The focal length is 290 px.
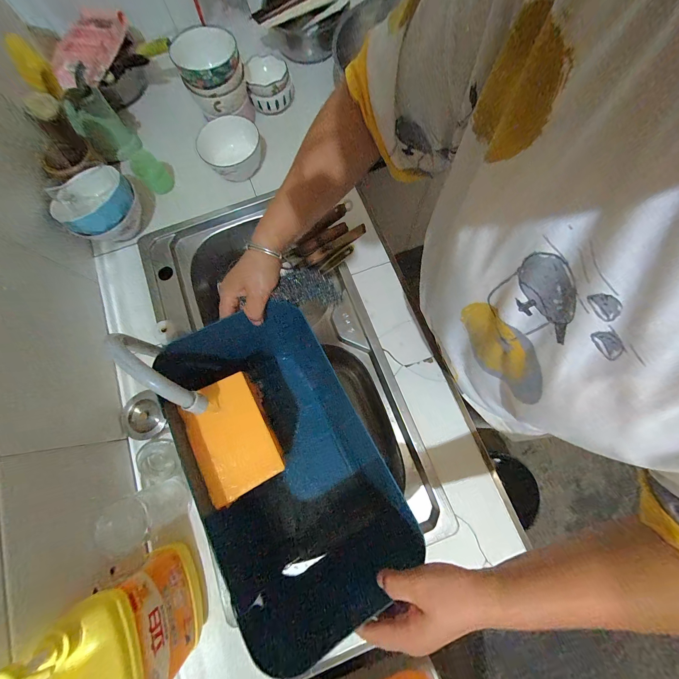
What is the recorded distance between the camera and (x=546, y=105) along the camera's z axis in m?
0.17

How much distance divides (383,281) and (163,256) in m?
0.48

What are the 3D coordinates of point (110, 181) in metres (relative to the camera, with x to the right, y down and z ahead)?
(-0.463, -0.320, 0.579)

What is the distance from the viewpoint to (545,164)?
183 millimetres

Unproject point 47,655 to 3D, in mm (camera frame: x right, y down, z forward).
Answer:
(-277, 301, 272)

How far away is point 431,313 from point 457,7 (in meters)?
0.27

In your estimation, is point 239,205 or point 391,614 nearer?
point 391,614

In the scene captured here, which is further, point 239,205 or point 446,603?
point 239,205

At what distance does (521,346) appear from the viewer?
240 millimetres

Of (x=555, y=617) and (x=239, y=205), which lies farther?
(x=239, y=205)

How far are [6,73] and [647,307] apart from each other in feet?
2.82

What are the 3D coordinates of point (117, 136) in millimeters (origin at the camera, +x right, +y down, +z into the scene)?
(-493, -451, 635)

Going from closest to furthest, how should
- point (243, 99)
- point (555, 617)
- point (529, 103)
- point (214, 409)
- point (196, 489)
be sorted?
point (529, 103), point (555, 617), point (196, 489), point (214, 409), point (243, 99)

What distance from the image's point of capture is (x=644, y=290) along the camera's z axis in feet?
0.52

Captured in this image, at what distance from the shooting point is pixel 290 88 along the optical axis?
25.71 inches

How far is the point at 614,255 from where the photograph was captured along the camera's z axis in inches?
6.47

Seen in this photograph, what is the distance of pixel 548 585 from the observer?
25.6 centimetres

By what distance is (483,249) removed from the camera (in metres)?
0.24

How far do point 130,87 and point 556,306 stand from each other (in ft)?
3.46

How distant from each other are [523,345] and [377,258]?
1.267 ft

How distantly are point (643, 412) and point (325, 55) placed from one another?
0.95 metres

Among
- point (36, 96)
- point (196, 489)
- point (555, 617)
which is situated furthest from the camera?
point (36, 96)

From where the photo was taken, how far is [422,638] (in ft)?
0.83
